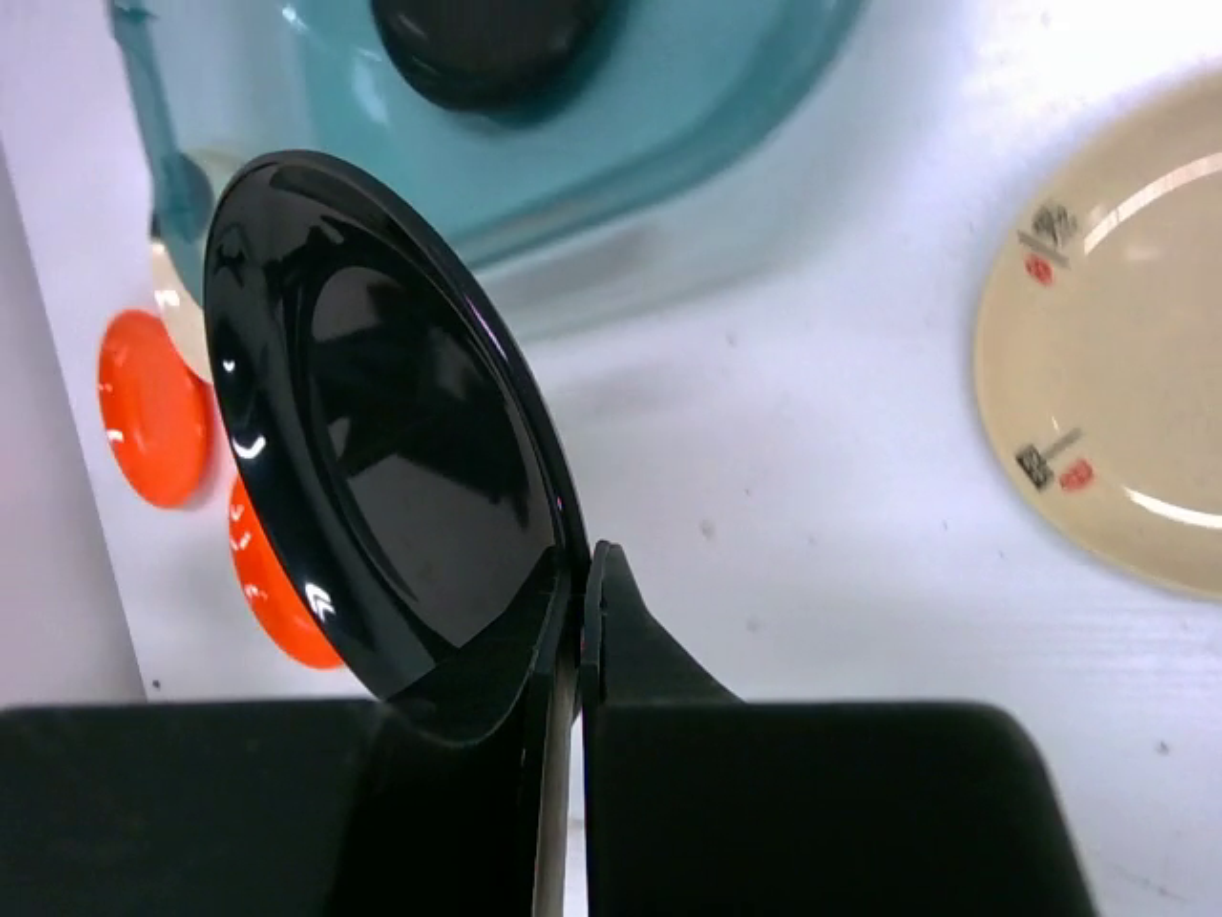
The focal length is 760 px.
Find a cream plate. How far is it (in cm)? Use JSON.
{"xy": [1100, 310], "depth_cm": 23.1}
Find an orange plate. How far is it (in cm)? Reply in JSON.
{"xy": [155, 402], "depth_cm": 56.0}
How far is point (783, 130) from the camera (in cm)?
27.9
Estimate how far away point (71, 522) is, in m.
0.710
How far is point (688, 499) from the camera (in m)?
0.332
